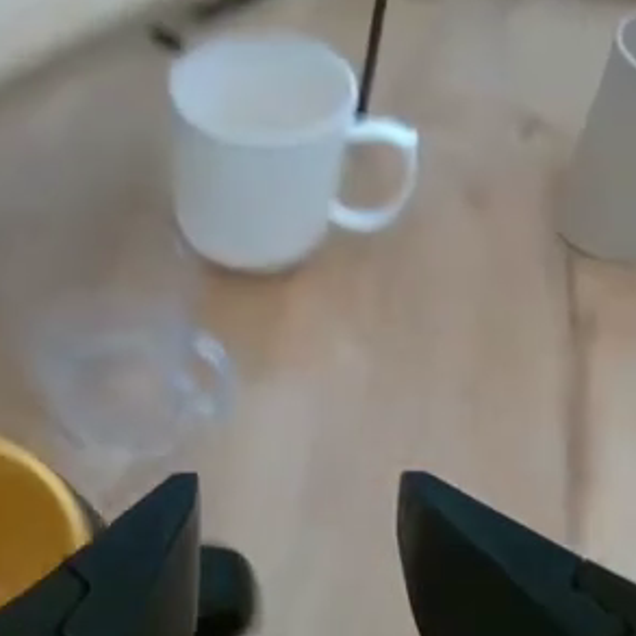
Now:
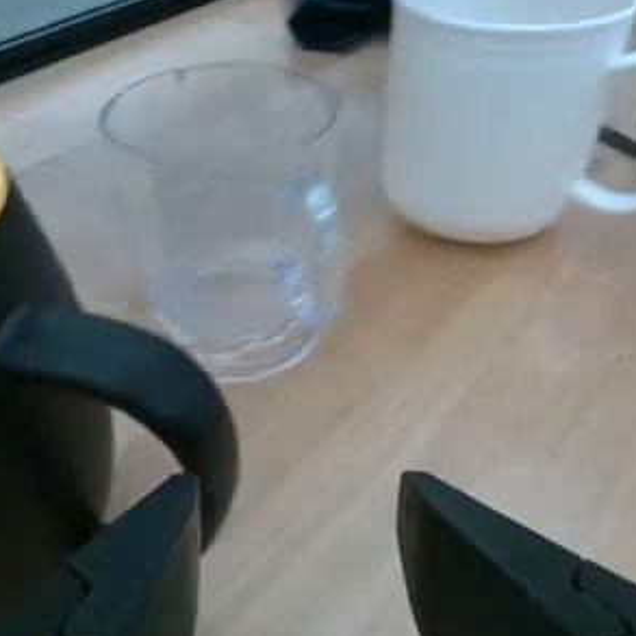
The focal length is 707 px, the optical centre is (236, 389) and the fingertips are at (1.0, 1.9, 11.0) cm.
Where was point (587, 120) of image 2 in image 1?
[335, 177]
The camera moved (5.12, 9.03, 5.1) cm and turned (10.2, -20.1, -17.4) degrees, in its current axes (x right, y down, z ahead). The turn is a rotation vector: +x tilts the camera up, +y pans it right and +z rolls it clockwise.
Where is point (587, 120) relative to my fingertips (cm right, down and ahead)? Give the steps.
Match in image 1: (335, 177)
Lens distortion: small
With the camera's turn undone = (335, 177) rotated by (-10.2, 20.1, 17.4) degrees = (650, 372)
Parallax in y = 372 − 120 = 252 px
Pixels from centre = 372 − 389 = -17 px
Depth = (focal length × move down − pixels from centre × move ahead) / parallax = (707 × 9.03 − (-17) × 5.1) / 252 = (6384.21 − (-86.7)) / 252 = 6470.91 / 252 = 25.7 cm
Right of the camera ≈ 12.9 cm
Down from the camera ≈ -9.9 cm
From the fingertips = (right, down, depth) − fingertips = (12.9, -9.9, 25.7) − (1.0, 1.9, 11.0) = (11.9, -11.8, 14.7) cm
If I closed now, would that point be between the fingertips? no
